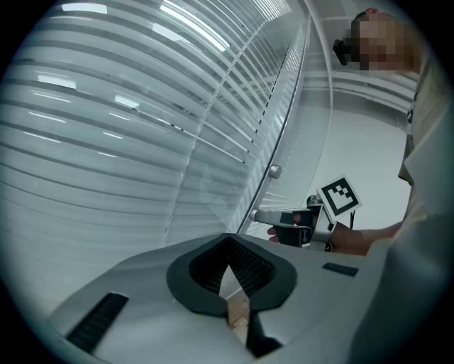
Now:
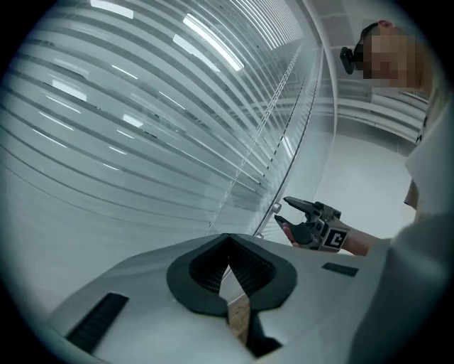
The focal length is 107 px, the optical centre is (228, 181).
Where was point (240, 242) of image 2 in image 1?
on the gripper
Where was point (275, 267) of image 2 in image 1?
on the gripper
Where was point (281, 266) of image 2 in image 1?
on the gripper
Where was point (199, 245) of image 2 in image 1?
on the gripper
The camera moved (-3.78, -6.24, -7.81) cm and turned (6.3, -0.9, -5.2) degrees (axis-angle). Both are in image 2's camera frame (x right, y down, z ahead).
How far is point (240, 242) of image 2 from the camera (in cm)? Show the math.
Match in image 1: it moves with the camera, so can't triangulate
Estimated depth ≈ 8.4 cm
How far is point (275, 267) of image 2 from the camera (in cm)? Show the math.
Match in image 1: it moves with the camera, so can't triangulate
Estimated depth ≈ 5.0 cm
